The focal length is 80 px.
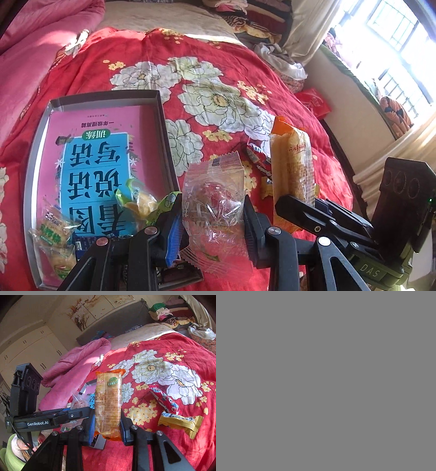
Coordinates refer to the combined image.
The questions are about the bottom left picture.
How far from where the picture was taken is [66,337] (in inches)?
92.98

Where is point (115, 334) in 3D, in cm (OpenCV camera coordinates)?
(18.2, -119.0, 181.5)

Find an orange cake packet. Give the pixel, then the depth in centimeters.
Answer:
(108, 403), 10.2 centimeters

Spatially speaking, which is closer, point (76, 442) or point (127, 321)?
point (76, 442)

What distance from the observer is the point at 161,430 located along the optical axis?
13.4 centimetres

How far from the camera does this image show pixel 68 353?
3.107ft

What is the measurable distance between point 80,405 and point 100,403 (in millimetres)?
62

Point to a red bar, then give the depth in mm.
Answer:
(163, 399), 165 mm

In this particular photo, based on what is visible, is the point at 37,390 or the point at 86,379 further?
the point at 86,379

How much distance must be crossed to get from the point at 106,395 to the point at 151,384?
187 millimetres

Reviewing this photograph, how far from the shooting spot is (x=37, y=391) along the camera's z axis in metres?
0.143

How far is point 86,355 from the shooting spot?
88.0 cm

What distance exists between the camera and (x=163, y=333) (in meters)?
0.533

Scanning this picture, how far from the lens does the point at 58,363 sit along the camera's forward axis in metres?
0.810

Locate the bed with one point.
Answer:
(191, 451)

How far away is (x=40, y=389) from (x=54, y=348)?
4.673 ft

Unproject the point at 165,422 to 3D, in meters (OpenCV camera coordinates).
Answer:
(0.114, 0.074, 0.126)

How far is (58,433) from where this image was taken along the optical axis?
0.061 m

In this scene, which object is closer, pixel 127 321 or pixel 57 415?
pixel 57 415

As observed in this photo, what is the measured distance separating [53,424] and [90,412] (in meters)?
0.071
